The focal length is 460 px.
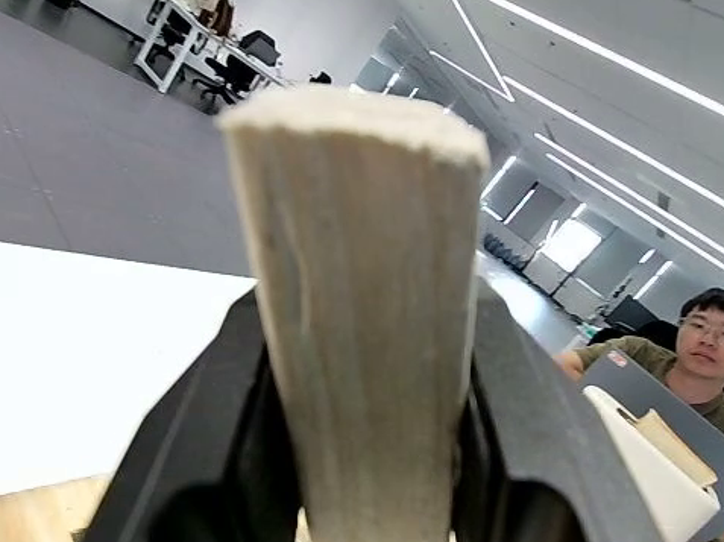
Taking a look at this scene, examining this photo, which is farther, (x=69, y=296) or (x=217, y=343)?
(x=69, y=296)

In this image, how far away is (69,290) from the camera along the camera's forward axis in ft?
1.42

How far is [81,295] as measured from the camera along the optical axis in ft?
1.43

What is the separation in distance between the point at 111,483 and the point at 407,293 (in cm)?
4.1

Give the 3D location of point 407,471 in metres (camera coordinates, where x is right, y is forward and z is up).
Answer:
(0.007, 0.065, -0.028)

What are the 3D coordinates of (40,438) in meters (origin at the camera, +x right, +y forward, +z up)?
(-0.202, 0.310, -0.106)

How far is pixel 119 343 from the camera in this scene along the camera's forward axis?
41.5 cm

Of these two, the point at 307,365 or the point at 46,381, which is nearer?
the point at 307,365

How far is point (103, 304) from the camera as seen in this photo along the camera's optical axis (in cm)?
44.3

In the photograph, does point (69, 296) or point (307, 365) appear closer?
point (307, 365)

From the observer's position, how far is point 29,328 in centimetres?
37.2

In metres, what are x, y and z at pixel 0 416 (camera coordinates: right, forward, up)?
(-0.223, 0.306, -0.091)

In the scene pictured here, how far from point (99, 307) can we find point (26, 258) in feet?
0.23

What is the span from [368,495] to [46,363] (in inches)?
14.54

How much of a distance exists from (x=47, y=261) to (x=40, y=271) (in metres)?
0.02

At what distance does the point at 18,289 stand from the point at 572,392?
0.46 metres

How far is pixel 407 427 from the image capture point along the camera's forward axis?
0.06m

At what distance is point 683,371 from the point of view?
0.97 meters

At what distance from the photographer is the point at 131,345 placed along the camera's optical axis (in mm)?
421

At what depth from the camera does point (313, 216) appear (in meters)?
0.06
